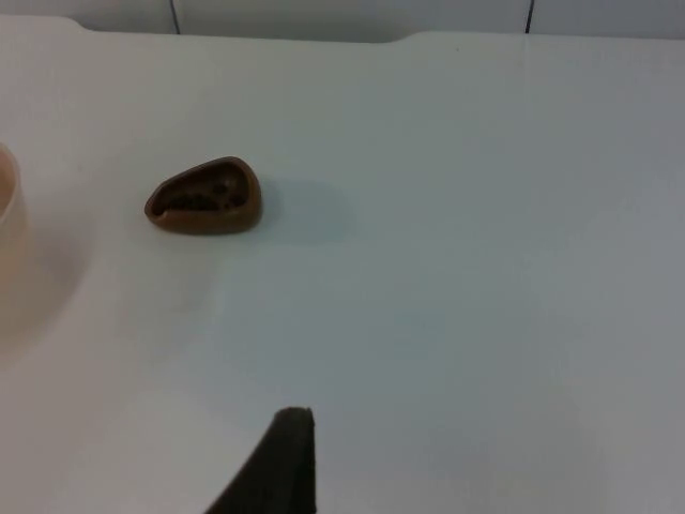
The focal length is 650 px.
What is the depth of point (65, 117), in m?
0.646
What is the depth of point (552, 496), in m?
0.387
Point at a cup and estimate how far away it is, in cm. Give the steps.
Location: (206, 197)
Edge pixels: (148, 199), (262, 194)
Size in the image = sqrt((262 - 148)^2 + (199 - 194)^2) = 114 px
Real size: about 9.0 cm
Distance = focal length * real size / size in the image = 650 * 9.0 / 114 = 51.3 cm
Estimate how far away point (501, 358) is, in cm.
44.9
